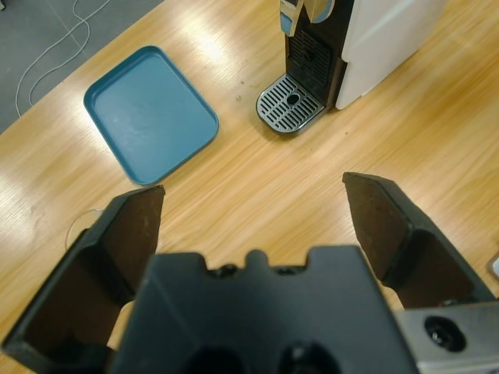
If an opening were sized for the blue tray near [153, 118] but the grate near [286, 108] needed to pass through, would it be too wide or too narrow?
too wide
If you cut the picture in two and binned the half with the blue tray near [153, 118], which half, right or left, did you bin?
left
When packing a bag, which of the blue tray near [153, 118] or the grate is the bulkier item to fit in?
the blue tray
